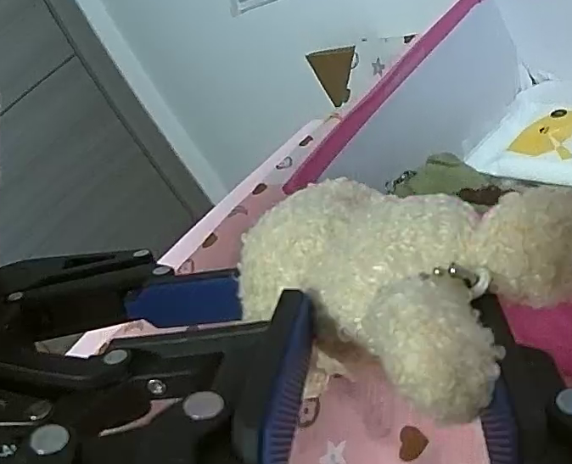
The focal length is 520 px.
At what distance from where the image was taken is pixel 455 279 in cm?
10.6

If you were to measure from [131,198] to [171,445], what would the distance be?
1.46 meters

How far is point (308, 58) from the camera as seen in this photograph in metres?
0.67

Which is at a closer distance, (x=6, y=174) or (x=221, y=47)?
(x=221, y=47)

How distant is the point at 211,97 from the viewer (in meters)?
1.11

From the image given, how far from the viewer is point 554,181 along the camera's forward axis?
24.6cm

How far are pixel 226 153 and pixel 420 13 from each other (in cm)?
88.5

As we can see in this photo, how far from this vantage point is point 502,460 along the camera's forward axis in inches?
2.98

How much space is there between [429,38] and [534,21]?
0.10m

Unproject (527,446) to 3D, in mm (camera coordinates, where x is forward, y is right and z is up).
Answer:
(68, 35, -34)

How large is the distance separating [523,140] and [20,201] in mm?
1333

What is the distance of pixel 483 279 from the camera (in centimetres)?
10.4

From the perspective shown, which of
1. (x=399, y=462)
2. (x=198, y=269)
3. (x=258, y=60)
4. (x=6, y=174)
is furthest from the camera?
(x=6, y=174)

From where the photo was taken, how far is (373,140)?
31.4cm

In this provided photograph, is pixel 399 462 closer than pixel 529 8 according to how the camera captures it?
Yes

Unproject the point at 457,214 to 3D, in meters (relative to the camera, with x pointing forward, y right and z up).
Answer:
(0.112, 0.038, 0.004)

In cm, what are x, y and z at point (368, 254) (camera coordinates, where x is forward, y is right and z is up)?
(11.5, 1.8, -0.5)

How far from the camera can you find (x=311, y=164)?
0.29 meters

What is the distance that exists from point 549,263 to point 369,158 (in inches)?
8.77

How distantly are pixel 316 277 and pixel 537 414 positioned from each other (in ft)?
0.20

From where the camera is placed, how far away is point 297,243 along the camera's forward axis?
131mm

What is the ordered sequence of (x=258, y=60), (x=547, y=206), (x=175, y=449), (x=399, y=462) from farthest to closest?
(x=258, y=60) > (x=399, y=462) > (x=547, y=206) > (x=175, y=449)

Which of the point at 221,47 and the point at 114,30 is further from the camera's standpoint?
the point at 114,30
